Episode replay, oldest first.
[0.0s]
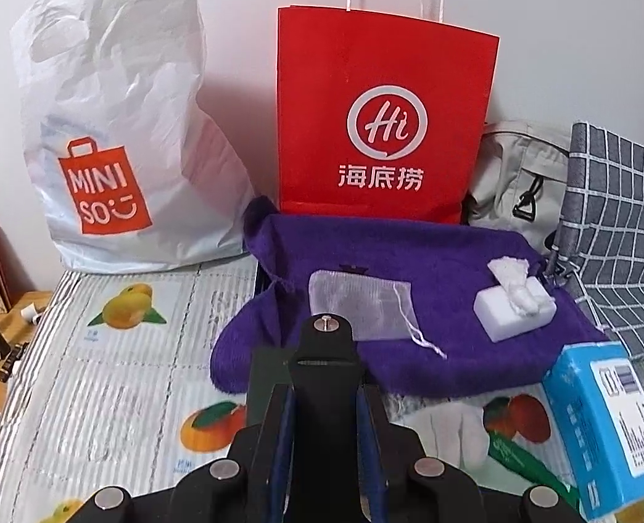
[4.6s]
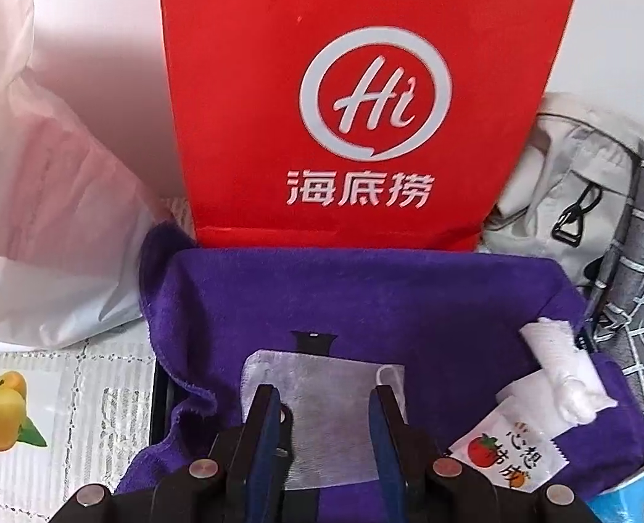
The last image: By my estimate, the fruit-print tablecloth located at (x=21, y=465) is 17.0 centimeters from the camera.
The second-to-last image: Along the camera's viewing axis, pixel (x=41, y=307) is 57.7 centimeters out.
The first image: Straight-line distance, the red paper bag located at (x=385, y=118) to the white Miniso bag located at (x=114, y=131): 26.1 centimeters.
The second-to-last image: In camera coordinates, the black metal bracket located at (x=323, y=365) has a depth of 11.3 centimeters.
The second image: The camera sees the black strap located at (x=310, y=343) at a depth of 26.1 centimeters.
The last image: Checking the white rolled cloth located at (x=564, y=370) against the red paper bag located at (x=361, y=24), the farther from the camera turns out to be the white rolled cloth.
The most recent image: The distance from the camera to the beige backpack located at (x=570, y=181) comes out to 27.5 centimeters.
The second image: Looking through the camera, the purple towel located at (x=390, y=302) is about 28.9 centimeters away.
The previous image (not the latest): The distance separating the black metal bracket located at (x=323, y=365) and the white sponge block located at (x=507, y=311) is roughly 30.0 centimeters.
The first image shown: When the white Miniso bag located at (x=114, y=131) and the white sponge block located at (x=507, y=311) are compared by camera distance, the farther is the white sponge block.
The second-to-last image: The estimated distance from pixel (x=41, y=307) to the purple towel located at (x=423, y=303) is 67.3 centimeters.
